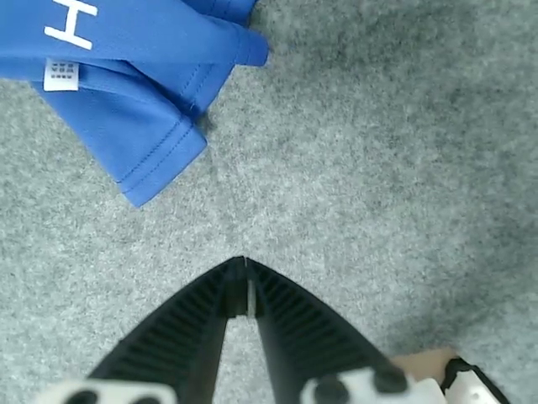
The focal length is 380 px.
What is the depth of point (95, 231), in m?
0.230
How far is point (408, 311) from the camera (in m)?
0.234
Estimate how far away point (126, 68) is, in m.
0.177
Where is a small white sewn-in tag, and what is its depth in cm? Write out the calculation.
Location: (61, 75)
Opposite edges: (61, 61), (61, 91)
Size in pixels = 91 - 61 = 30 px
Real size ≈ 1.4 cm
Distance from the camera = focal length · real size / size in pixels = 380 · 1.4 / 30 = 17.7 cm
